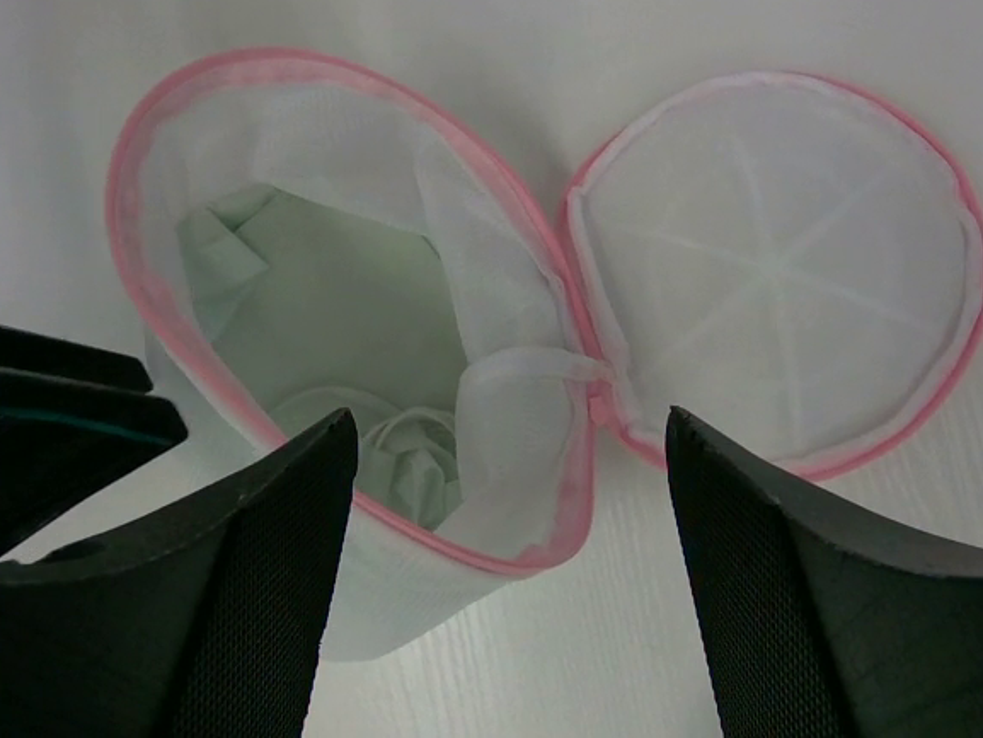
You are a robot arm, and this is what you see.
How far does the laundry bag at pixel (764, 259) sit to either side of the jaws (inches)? Should be 4.0 inches to the right.
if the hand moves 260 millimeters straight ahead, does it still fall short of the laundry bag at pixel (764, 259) No
